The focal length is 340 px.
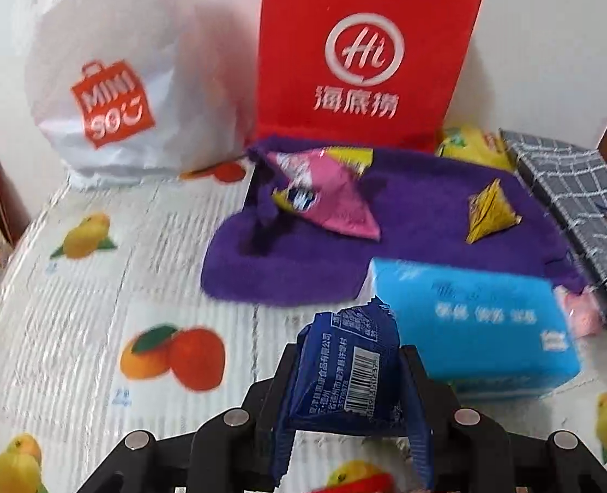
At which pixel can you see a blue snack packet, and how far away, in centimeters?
(350, 370), 9.5 centimeters

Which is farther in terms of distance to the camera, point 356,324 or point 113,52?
point 113,52

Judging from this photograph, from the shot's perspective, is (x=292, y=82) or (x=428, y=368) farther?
(x=292, y=82)

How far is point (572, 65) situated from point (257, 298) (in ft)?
2.033

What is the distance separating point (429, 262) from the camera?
29.4 centimetres

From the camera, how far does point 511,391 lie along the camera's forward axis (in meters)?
0.183

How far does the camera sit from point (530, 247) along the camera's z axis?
30.8cm

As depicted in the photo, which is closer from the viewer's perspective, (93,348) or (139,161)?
(93,348)

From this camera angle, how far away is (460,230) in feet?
1.089

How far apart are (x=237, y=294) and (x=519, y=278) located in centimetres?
21.4

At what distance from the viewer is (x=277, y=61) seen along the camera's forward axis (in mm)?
321

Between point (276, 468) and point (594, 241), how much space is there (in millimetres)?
397

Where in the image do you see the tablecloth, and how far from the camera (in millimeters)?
(83,316), 234 millimeters

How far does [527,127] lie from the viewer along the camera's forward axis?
0.474 m

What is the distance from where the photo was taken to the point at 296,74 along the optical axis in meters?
0.333

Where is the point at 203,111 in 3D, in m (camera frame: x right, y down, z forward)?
(-0.112, -0.147, 0.334)

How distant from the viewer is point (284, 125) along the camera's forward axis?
37.8cm

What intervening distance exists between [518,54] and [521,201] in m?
0.264

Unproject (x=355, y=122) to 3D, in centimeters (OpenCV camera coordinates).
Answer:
(5.7, -14.6, 37.0)
